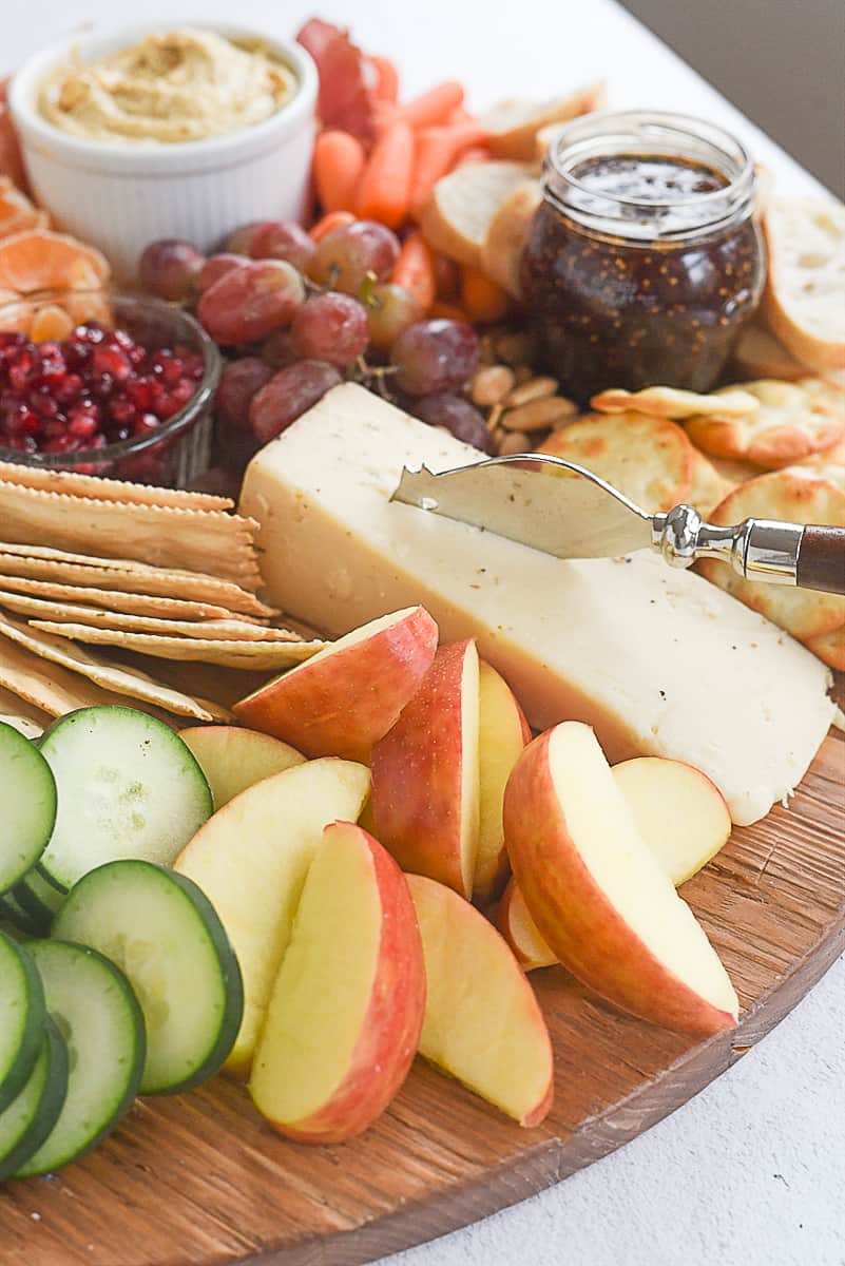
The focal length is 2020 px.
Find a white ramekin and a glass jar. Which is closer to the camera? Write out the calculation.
White ramekin: at (164, 172), depth ≈ 60.5 cm
Glass jar: at (642, 252), depth ≈ 54.7 cm
Comparison: 54.7 < 60.5
Answer: glass jar
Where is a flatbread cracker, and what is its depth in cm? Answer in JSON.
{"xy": [190, 646], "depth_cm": 48.7}
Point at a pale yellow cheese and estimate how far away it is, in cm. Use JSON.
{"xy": [534, 608], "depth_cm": 49.6}
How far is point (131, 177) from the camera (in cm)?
60.5
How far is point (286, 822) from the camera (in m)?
0.44
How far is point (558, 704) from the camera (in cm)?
49.2
